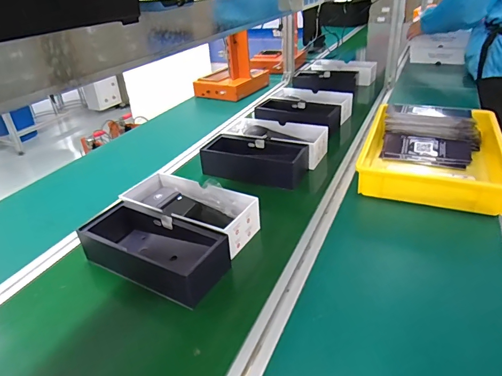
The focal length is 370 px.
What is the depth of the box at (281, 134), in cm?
101.5
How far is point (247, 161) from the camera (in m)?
0.90
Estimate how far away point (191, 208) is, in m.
0.71
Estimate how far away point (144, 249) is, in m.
0.63
